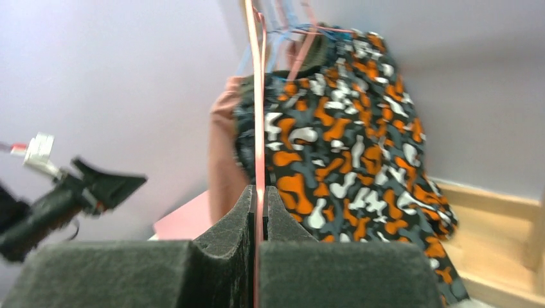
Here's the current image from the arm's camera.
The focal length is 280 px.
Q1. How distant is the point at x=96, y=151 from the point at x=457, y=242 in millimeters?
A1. Just about 913 mm.

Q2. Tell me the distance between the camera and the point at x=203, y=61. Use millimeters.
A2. Around 920 mm.

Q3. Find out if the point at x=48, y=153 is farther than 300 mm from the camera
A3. yes

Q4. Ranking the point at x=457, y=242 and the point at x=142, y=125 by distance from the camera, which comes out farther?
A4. Farther: the point at x=142, y=125

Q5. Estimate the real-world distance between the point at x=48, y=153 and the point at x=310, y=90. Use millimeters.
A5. It's about 431 mm.

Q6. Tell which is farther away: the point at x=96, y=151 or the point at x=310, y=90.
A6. The point at x=96, y=151, I'd say.

